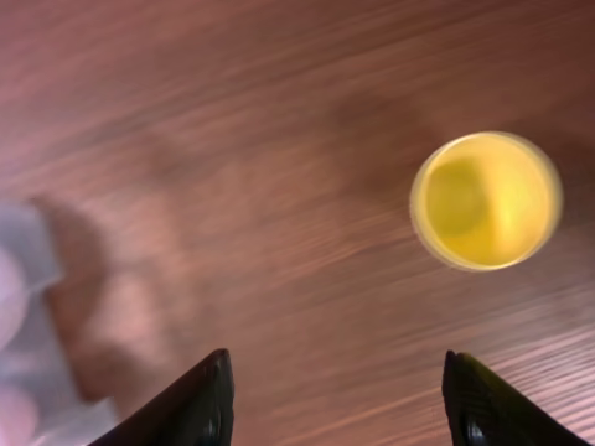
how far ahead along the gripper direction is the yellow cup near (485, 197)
0.208 meters

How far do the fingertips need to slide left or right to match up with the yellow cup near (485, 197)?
right: 0.100 meters

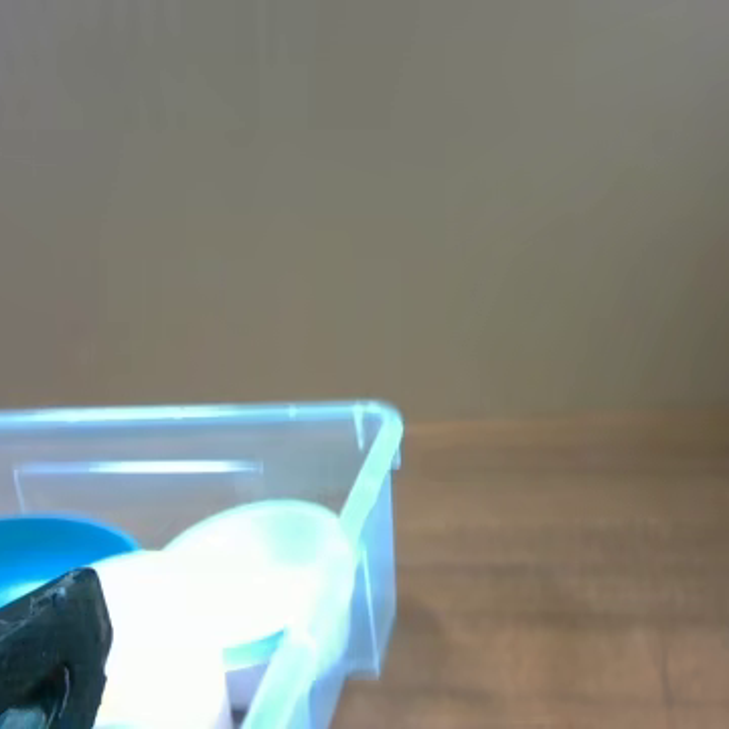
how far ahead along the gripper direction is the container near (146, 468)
0.297 meters

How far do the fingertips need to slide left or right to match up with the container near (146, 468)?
left: 0.198 meters

